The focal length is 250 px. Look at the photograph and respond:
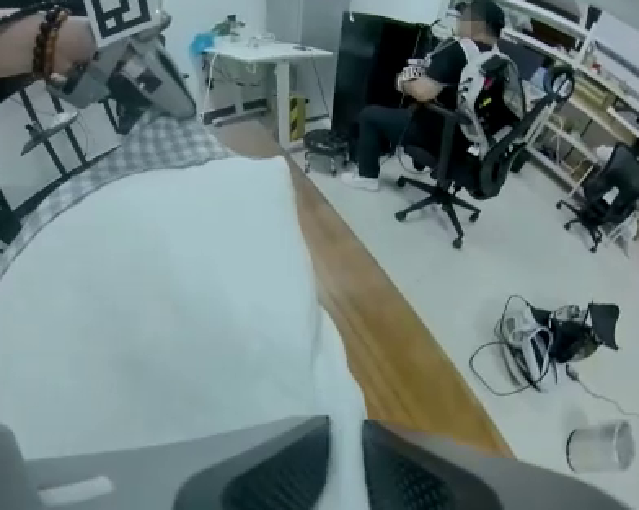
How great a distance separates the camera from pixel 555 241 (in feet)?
5.092

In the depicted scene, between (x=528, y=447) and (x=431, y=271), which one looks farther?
(x=431, y=271)

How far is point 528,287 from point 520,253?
1.008 ft

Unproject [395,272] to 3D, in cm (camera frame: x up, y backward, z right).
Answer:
(-8.9, -126.2, 39.9)

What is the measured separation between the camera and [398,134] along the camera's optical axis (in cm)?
134.7

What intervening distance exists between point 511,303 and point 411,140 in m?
1.094

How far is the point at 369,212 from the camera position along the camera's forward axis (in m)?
1.561

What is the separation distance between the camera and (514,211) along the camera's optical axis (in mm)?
1740

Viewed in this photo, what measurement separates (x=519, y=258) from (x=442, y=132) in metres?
1.028

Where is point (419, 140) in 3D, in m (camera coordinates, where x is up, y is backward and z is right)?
(0.633, -1.237, 0.522)

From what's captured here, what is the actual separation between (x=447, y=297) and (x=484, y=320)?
24.1 centimetres

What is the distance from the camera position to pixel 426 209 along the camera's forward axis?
5.352 feet

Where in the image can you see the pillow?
[142, 310]

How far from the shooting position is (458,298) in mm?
1168

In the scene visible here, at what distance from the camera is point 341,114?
174.6 centimetres

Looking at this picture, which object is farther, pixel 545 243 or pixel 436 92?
pixel 545 243

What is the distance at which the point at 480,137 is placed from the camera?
97.1 cm
